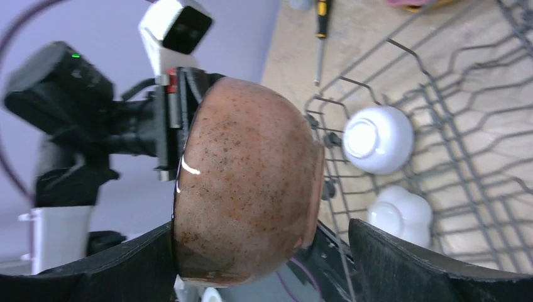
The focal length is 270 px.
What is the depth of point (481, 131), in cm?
33.8
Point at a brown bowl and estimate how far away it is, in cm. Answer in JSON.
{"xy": [250, 174], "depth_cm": 12.1}
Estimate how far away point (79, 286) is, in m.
0.061
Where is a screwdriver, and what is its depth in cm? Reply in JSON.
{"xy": [322, 37], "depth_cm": 55.8}
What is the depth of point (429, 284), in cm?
7.1
